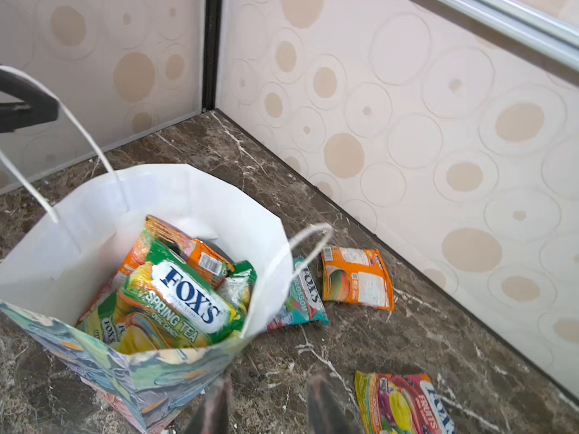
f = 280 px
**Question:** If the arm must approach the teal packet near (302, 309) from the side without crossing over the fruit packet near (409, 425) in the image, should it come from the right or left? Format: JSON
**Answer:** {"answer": "left"}

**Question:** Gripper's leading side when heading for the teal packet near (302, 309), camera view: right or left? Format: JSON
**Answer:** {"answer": "right"}

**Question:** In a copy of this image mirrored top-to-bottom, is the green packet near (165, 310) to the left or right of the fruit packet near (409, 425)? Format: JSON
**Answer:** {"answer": "left"}

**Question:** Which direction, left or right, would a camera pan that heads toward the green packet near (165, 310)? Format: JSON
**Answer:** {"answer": "left"}

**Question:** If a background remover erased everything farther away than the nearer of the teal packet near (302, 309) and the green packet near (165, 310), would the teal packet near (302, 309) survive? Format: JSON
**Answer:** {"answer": "no"}

